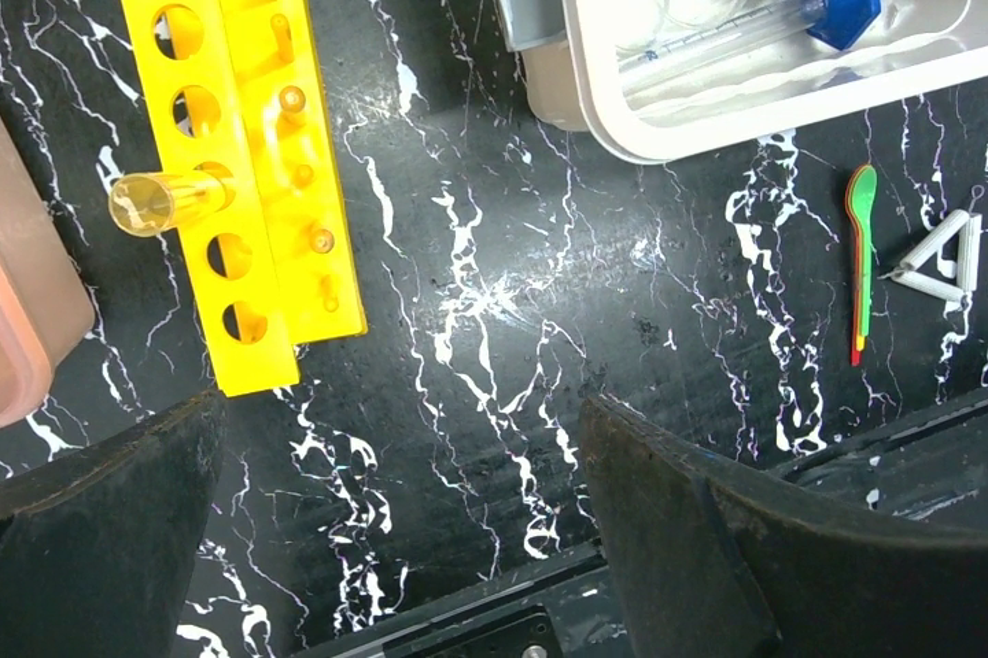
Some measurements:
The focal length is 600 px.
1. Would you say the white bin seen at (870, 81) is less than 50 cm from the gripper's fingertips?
yes
